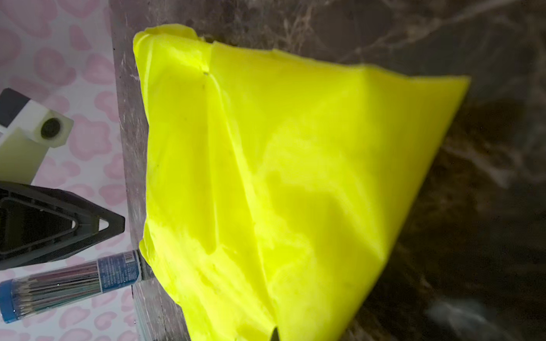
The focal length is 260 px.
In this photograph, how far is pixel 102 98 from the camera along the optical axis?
568mm

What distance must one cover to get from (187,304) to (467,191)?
0.13m

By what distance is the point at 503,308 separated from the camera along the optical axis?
0.06 m

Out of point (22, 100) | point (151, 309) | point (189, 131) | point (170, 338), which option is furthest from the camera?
point (151, 309)

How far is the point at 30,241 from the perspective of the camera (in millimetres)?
220

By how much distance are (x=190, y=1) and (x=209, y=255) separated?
16.7 cm

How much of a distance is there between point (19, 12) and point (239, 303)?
24.38 inches

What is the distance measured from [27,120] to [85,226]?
10.0 cm

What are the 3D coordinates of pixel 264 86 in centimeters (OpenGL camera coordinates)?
(-0.2, 2.4, -8.4)

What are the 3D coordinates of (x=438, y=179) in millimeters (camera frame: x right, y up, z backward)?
(44, -2, -67)

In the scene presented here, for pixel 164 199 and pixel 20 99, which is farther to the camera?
pixel 20 99

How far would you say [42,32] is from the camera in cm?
49.4

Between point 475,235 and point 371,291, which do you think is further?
point 371,291

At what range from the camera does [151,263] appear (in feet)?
0.54

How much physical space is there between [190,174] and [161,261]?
5.8cm

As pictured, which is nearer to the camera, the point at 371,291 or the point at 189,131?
the point at 371,291

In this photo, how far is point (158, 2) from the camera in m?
0.26

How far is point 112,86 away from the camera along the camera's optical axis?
572 millimetres

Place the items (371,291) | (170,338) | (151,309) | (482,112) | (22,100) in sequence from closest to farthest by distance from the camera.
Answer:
(482,112) < (371,291) < (22,100) < (170,338) < (151,309)

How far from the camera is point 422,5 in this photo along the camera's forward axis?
2.68 inches

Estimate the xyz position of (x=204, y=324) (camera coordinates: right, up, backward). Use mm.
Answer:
(-32, -68, -120)

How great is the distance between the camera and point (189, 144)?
0.12 meters

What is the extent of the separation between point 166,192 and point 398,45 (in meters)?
0.11
